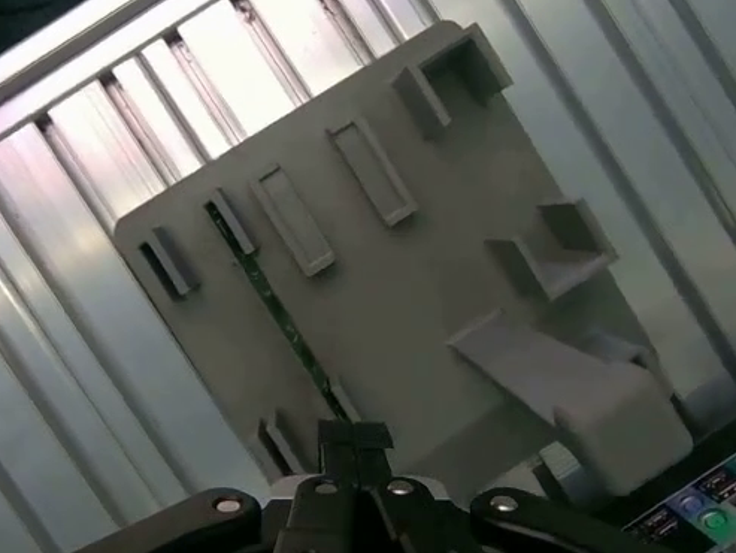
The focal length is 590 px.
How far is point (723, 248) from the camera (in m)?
0.31
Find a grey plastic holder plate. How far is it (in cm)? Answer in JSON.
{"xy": [396, 205], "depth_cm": 29.3}
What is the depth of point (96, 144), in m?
0.30
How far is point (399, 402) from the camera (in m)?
0.30
